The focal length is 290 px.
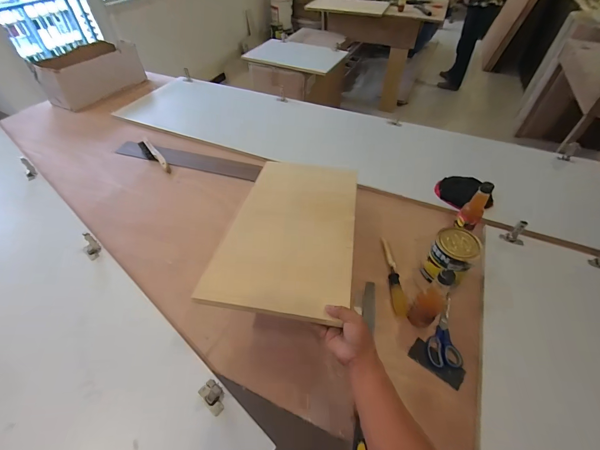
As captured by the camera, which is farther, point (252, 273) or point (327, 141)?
point (327, 141)

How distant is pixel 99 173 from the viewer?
3.480 feet

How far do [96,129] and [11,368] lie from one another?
99.9 cm

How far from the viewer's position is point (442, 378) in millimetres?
609

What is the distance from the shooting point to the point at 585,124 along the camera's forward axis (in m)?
1.848

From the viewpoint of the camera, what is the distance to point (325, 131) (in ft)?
4.613

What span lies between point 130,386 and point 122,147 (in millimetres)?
914

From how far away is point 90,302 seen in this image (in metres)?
0.708

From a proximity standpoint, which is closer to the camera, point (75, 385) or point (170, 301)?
point (75, 385)

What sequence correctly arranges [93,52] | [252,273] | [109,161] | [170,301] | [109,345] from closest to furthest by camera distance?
1. [252,273]
2. [109,345]
3. [170,301]
4. [109,161]
5. [93,52]

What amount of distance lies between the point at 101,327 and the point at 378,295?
664 mm

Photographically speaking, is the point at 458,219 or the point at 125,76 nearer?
the point at 458,219

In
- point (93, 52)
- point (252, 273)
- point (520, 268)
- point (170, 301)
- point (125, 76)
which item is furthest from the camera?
point (125, 76)

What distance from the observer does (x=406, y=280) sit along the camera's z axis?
0.790 meters

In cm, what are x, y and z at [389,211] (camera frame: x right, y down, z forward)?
(30.4, -4.7, 98.1)

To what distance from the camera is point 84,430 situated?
55.3cm

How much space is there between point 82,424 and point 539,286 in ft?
3.677

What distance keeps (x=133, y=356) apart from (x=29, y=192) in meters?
0.747

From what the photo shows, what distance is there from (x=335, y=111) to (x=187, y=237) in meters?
0.929

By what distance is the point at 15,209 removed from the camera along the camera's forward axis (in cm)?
91.1

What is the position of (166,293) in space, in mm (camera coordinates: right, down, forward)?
(-340, 176, 741)

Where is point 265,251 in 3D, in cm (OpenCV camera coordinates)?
(-7.1, 5.4, 59.7)

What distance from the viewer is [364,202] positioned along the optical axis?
1.031 metres
